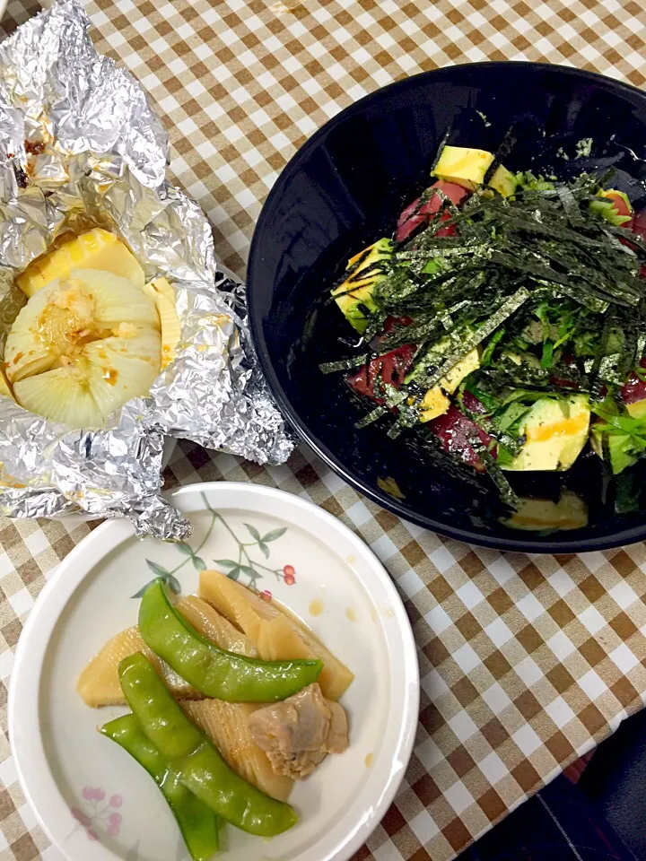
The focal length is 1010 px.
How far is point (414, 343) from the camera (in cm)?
39.3
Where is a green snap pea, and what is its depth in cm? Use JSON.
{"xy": [216, 660], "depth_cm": 36.7}
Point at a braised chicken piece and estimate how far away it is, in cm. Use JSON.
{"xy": [300, 731], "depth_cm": 35.1}
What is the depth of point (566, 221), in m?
0.391
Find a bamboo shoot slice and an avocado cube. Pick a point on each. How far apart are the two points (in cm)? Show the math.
Bamboo shoot slice: pixel (132, 641), depth ≈ 38.1 cm
Avocado cube: pixel (362, 282), depth ≈ 39.8 cm
Difference in the image plane ≈ 16.3 cm
Depth difference = 39.8 − 38.1 = 1.7 cm
Distance = √(difference in the image plane² + depth difference²) = √(16.3² + 1.7²) = 16.4 cm
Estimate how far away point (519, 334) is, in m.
0.387
